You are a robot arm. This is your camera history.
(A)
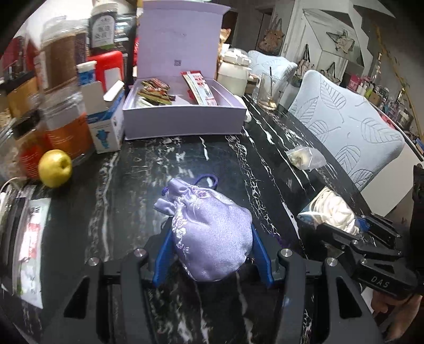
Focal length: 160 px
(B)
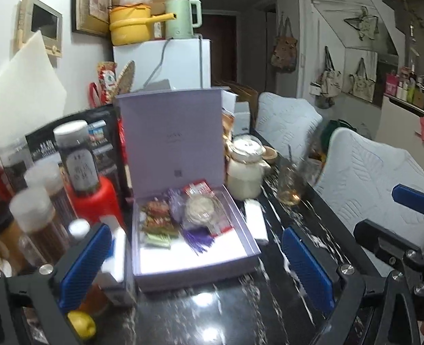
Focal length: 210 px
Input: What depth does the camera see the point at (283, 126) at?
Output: about 0.849 meters
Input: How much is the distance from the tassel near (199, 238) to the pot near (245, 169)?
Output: about 0.193 meters
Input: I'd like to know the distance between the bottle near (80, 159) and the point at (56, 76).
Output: about 0.385 meters
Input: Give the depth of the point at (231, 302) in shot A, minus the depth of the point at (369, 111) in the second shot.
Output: -1.571 meters
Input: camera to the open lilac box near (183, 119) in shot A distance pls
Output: about 0.256 meters
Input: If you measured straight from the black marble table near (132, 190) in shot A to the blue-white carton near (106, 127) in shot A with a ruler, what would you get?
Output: about 0.105 meters
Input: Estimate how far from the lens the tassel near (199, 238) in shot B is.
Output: about 0.426 meters
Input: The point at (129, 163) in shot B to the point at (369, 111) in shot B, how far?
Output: about 2.338 meters
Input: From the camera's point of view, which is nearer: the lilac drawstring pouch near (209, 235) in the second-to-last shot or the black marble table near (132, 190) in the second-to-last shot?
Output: the lilac drawstring pouch
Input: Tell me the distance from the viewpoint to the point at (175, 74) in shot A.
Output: about 0.368 meters
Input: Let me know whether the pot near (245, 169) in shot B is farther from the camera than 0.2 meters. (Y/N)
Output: Y
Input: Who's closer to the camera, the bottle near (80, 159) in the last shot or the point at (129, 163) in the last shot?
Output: the bottle near (80, 159) in the last shot
